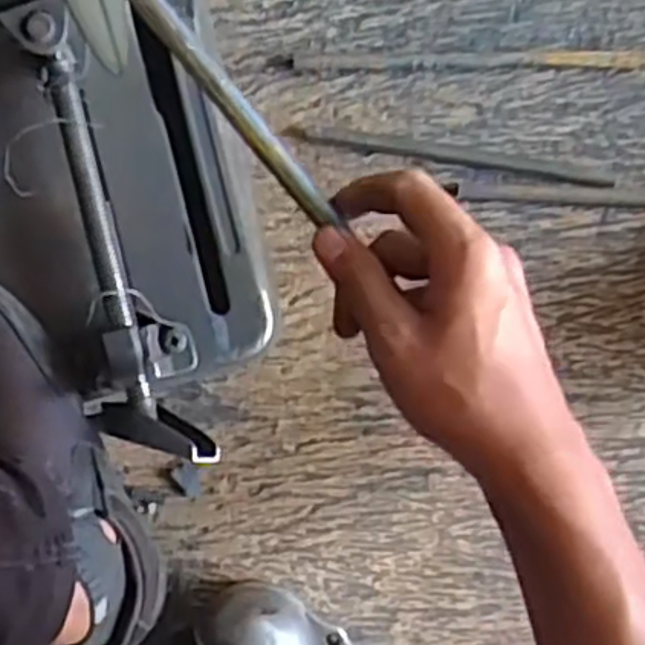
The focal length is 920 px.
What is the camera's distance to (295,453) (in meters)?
0.666

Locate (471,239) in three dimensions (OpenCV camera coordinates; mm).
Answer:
(56, -31, 355)

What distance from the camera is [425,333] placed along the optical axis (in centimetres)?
34.8

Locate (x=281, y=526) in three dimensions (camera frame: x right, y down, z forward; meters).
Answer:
(-0.030, 0.149, 0.666)

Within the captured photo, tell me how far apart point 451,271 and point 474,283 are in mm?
10

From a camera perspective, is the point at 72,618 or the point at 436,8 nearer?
the point at 72,618

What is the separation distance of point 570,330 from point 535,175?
4.52 inches

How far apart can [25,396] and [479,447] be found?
0.306 metres

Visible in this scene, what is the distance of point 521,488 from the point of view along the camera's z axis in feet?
1.100

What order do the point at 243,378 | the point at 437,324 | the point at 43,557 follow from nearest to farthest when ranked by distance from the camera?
1. the point at 437,324
2. the point at 43,557
3. the point at 243,378

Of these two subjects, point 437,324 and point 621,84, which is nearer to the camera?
point 437,324

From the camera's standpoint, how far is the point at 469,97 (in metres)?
0.673

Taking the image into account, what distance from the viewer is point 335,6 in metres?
0.670

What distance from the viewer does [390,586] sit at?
67.1 cm

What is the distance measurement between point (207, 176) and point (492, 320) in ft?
0.976

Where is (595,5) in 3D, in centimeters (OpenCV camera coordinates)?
(19.5, -22.7, 68.0)

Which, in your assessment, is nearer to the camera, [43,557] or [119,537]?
[43,557]

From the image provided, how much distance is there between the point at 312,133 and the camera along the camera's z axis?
65.9 centimetres

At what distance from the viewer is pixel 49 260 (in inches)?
23.24

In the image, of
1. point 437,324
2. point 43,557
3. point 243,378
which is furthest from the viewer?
point 243,378

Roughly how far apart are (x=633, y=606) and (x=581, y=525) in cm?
3.2

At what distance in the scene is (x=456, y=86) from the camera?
2.206 feet

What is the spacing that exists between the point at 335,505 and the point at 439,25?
354 millimetres
